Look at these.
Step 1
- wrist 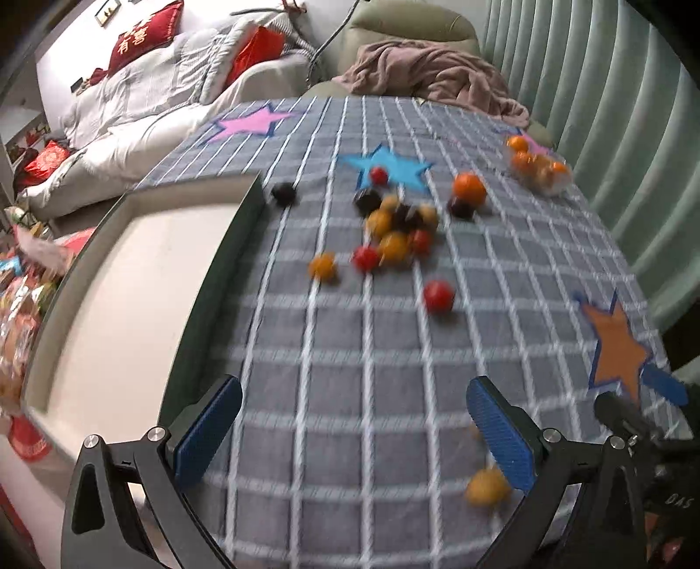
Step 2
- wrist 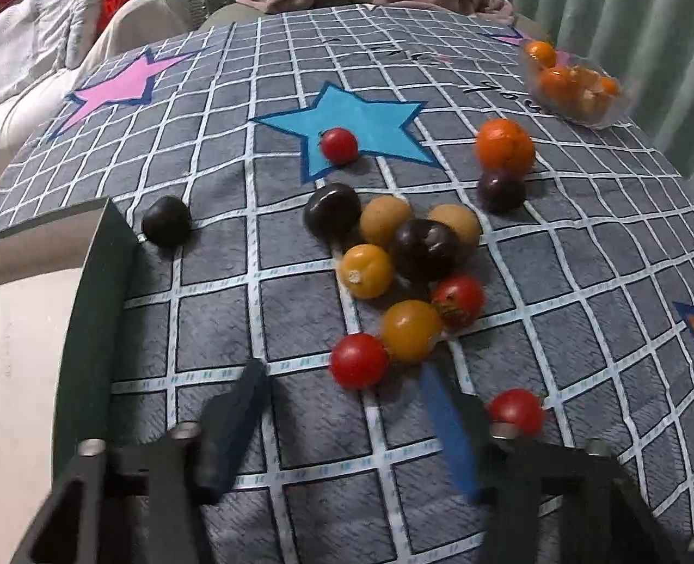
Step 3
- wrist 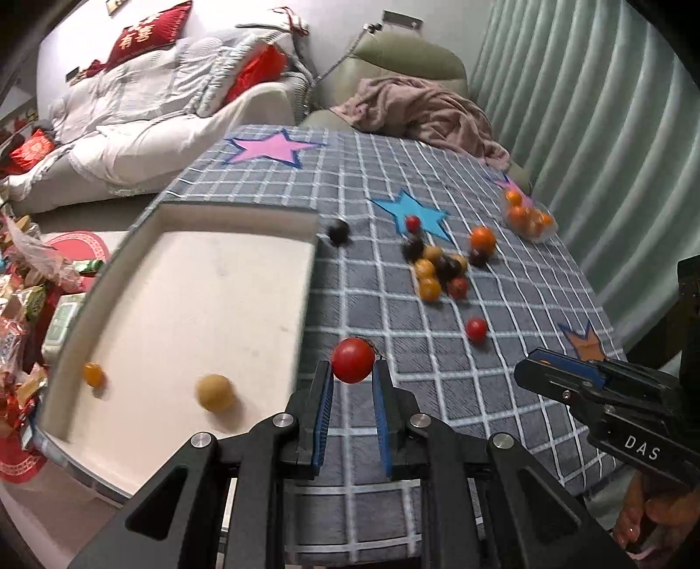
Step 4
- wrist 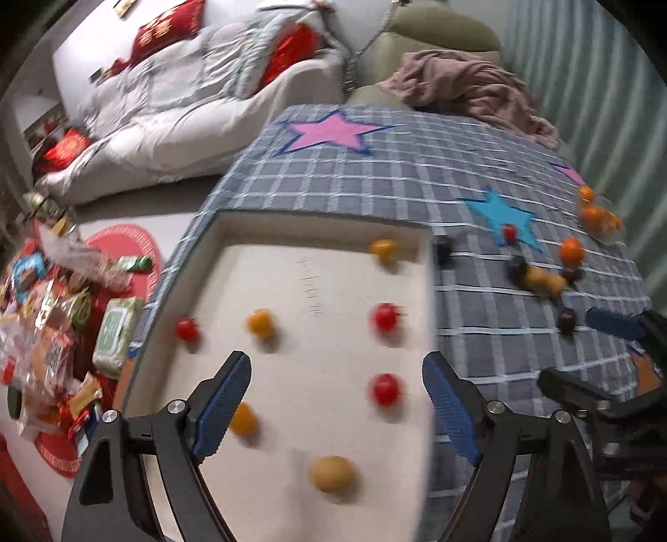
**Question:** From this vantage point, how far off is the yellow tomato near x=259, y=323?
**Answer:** approx. 0.18m

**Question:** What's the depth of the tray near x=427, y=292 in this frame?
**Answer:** approx. 0.19m

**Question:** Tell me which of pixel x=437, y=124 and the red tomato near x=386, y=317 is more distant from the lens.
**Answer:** pixel x=437, y=124

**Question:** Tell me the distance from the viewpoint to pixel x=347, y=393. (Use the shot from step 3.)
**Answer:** approx. 0.19m

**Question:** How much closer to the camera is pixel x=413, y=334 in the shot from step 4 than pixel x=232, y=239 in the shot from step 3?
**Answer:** 0.08m

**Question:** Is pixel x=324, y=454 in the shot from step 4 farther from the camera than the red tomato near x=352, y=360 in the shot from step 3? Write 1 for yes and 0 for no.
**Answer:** 1

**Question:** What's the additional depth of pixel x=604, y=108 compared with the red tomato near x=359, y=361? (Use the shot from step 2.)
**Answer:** approx. 0.10m

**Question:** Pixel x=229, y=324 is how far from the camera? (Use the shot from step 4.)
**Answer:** approx. 0.20m

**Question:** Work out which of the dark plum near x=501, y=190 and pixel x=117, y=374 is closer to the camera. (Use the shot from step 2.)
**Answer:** pixel x=117, y=374

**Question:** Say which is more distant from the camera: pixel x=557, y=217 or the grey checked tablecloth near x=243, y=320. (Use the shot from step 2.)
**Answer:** pixel x=557, y=217

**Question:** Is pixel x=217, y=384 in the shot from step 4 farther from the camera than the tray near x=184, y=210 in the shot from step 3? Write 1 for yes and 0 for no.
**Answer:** 0

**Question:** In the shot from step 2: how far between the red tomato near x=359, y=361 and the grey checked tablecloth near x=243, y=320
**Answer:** approx. 0.05m

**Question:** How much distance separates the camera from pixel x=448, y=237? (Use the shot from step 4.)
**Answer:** approx. 0.23m

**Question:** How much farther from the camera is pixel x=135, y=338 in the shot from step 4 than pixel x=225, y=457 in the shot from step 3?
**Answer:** 0.12m

